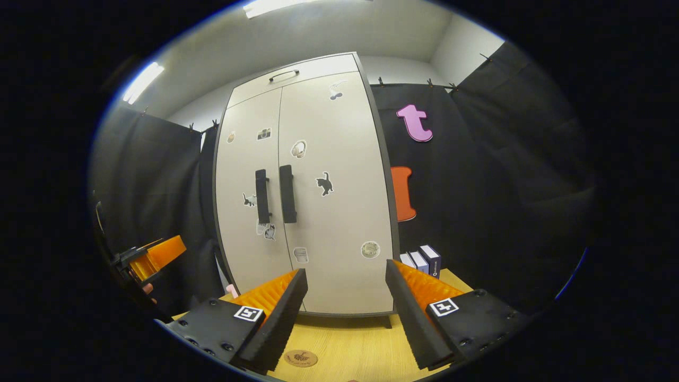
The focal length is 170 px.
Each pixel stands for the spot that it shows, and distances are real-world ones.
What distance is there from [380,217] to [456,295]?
0.947ft

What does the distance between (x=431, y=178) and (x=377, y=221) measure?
2.100 ft

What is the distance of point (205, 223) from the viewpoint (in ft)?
2.744

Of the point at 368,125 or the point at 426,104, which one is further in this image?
the point at 426,104

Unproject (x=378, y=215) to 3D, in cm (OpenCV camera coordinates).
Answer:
(8.2, 4.9, 35.6)

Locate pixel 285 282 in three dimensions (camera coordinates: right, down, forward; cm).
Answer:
(-4.5, 8.1, 11.6)

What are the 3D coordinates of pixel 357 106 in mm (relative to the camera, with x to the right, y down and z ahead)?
(43, -254, 372)

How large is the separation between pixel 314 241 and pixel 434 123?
984 mm

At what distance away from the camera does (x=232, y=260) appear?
400mm

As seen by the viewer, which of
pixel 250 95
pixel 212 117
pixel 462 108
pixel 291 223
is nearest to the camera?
pixel 291 223

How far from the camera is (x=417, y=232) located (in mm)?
826

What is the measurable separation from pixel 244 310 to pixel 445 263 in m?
1.098

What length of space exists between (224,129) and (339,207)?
0.481 m

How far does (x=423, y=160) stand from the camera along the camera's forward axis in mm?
823

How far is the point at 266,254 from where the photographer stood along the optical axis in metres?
0.382

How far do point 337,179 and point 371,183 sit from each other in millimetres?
76

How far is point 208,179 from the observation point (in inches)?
33.93

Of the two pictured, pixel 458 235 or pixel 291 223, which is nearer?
pixel 291 223

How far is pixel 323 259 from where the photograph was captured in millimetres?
365

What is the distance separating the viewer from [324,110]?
380mm

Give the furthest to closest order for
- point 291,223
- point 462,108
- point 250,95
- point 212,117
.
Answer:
point 212,117, point 462,108, point 250,95, point 291,223

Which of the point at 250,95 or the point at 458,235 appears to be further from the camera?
the point at 458,235

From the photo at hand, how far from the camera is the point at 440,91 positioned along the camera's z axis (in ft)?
2.727
